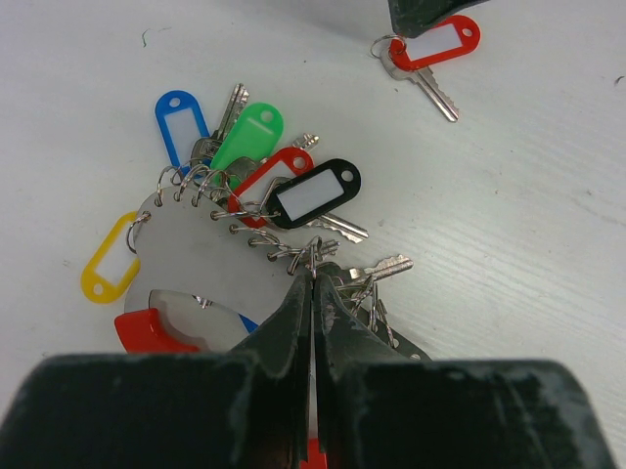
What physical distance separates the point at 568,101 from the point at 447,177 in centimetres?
7.6

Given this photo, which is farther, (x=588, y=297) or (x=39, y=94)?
(x=39, y=94)

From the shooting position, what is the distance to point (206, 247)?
169mm

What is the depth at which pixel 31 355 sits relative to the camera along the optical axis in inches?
7.03

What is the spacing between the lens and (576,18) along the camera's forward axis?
19.9cm

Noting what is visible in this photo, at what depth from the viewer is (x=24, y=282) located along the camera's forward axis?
184mm

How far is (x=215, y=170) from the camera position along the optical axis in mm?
182

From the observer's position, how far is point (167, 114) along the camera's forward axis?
19.5 centimetres

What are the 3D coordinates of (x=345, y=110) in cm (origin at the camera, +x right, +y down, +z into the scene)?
(1.4, -6.2, 19.4)

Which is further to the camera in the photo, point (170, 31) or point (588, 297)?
point (170, 31)

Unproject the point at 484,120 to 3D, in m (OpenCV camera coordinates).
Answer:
(0.084, -0.057, 0.191)

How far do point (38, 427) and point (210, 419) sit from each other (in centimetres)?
1.3

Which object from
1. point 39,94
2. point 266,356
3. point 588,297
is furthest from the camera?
point 39,94

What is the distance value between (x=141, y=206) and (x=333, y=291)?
0.106 meters

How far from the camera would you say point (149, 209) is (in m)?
0.174

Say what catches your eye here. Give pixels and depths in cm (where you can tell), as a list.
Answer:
- keyring (245, 210)
- red-tagged key (430, 49): 19.7 cm

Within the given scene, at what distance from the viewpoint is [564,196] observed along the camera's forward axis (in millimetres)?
185

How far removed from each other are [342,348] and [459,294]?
117 millimetres
